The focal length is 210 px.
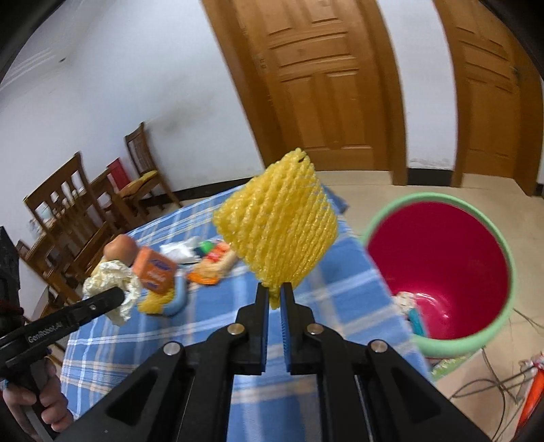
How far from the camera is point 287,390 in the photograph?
0.447ft

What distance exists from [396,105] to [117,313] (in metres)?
1.331

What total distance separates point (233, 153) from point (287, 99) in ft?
1.865

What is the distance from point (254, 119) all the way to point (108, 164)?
2102 mm

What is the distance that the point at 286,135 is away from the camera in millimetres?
1452

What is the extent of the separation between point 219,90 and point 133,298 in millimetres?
1413

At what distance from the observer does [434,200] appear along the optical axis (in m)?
0.255

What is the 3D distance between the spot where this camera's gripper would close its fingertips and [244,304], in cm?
9.8

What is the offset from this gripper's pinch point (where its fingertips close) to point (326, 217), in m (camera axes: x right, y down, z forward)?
(0.035, -0.049, 0.008)

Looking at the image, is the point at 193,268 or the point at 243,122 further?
the point at 243,122

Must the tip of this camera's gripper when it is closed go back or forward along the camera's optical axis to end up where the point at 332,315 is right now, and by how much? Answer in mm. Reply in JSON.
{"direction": "forward", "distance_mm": 49}

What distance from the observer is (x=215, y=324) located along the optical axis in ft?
0.671

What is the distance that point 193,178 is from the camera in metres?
1.745

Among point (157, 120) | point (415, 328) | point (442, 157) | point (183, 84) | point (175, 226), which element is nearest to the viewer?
point (415, 328)

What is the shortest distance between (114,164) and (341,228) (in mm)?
2393

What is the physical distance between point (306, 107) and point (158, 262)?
143.0 centimetres

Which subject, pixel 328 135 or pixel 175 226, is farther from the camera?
pixel 328 135

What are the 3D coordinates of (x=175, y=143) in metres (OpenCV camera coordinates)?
(-0.823, -0.789, 1.513)

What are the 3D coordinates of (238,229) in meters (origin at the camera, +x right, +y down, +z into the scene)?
(-0.017, -0.003, 0.101)

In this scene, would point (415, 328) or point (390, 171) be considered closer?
point (415, 328)

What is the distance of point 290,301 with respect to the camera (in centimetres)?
10.0

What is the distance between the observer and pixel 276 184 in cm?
11.4

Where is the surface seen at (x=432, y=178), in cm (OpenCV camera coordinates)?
(104.3, -37.8, 102.2)

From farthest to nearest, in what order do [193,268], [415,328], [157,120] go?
[157,120]
[415,328]
[193,268]

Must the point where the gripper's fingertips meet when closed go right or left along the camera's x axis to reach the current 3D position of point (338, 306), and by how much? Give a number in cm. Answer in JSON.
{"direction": "right", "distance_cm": 6.1}

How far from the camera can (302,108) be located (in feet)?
4.147

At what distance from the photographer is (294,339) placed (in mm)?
74
